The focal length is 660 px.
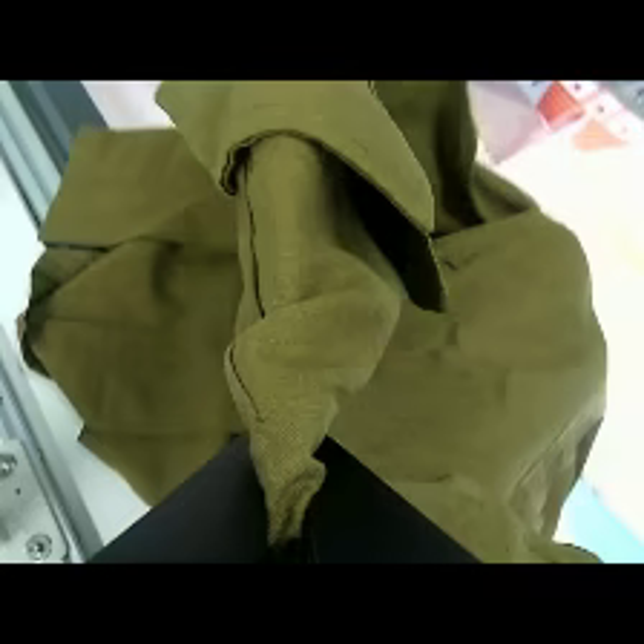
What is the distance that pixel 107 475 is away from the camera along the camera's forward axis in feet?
1.686

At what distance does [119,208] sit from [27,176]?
11.4 cm

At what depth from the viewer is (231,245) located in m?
0.545

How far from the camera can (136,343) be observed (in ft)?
1.780

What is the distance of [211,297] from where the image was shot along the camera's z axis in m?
0.544

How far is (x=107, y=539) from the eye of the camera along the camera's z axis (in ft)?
1.629

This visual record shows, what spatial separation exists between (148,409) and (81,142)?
26.7 centimetres

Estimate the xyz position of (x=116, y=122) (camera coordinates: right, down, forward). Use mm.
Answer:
(-155, -224, 627)

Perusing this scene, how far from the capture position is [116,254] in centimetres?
55.8

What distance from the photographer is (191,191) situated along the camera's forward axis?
1.841ft

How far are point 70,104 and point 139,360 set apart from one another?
0.932 feet

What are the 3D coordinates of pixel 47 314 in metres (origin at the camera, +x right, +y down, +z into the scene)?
(-0.197, -0.036, 0.561)

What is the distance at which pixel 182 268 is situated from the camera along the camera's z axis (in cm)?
55.5

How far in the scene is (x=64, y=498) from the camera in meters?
0.513

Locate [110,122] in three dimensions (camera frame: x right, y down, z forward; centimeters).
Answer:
(-16.0, -22.4, 62.8)

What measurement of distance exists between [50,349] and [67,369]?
0.080 feet

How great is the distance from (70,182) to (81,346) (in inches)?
6.40

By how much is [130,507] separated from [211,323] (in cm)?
15.8
